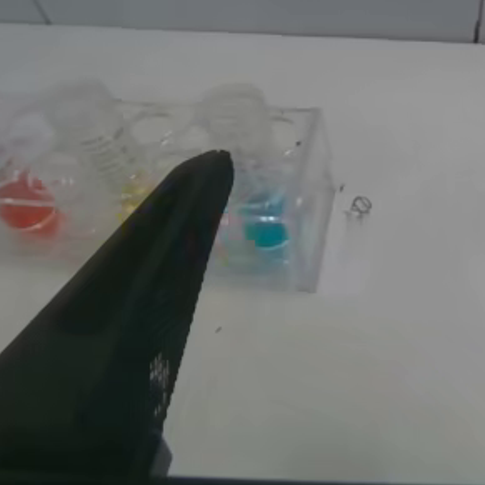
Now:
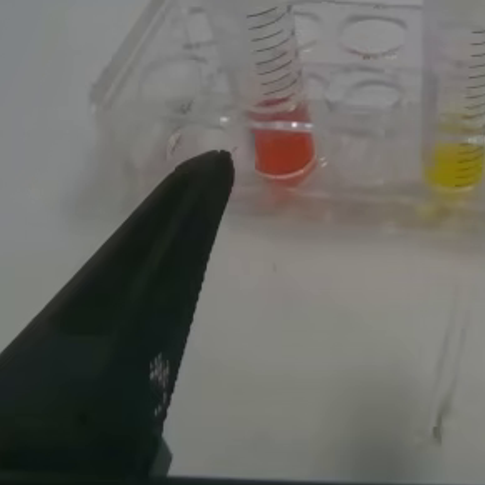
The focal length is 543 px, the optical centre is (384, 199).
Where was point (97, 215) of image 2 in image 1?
out of view
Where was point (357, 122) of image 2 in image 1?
[81, 189]
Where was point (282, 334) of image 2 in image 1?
hidden
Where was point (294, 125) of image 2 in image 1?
[16, 197]
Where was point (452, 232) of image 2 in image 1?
hidden
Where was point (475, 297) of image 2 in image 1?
hidden
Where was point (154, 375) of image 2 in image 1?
on the gripper
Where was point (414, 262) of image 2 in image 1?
hidden
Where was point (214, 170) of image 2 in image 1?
on the gripper
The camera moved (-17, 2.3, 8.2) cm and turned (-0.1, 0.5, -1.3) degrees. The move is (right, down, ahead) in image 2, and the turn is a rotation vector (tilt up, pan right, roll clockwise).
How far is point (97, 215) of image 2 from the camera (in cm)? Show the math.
In image 1: out of view, so can't triangulate
Depth ≈ 26.6 cm
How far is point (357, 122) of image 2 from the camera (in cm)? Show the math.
In image 1: (81, 189)
Lens distortion: small
Without the rotation = (81, 189) rotated by (0.1, -0.5, 1.3) degrees = (75, 181)
Parallax in x = 75 - 357 = -282 px
Pixels from centre = 75 - 384 = -309 px
Depth = (focal length · move right - pixels from centre · move ahead) / parallax = (543 · (-17) - (-309) · 8.2) / (-282) = (-9231 - (-2533.8)) / (-282) = -6697.2 / (-282) = 23.7 cm
